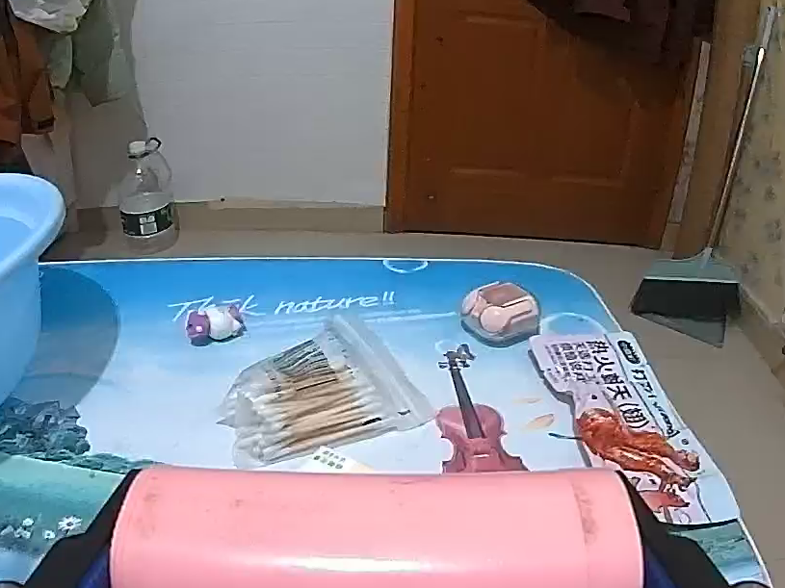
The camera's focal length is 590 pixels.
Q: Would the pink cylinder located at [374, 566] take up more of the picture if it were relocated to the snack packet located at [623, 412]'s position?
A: No
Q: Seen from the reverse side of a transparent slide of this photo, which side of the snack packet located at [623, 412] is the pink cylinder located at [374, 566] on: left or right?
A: Right
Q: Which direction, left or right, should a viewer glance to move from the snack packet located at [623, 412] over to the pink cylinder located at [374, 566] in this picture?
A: Left
